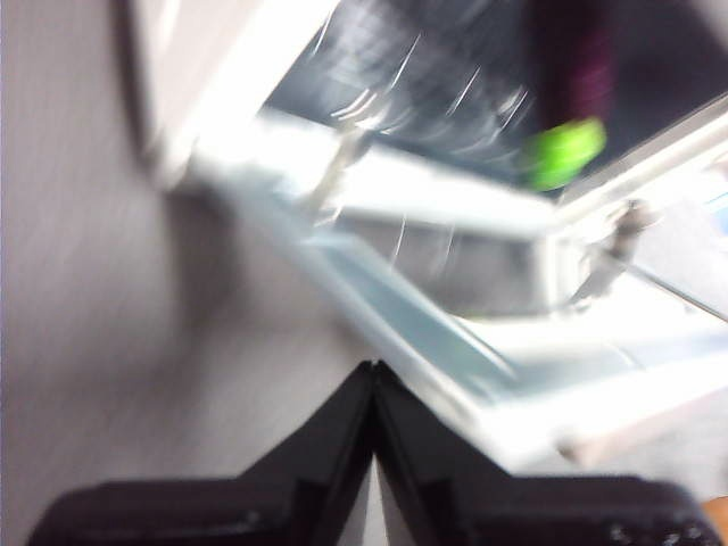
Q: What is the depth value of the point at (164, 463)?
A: 202 millimeters or so.
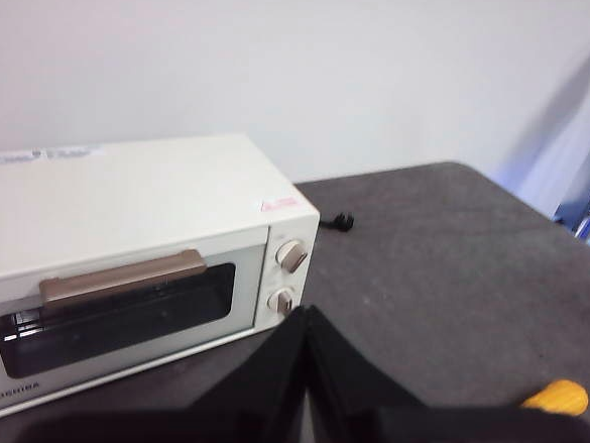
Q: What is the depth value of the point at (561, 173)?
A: 1514 millimeters or so.
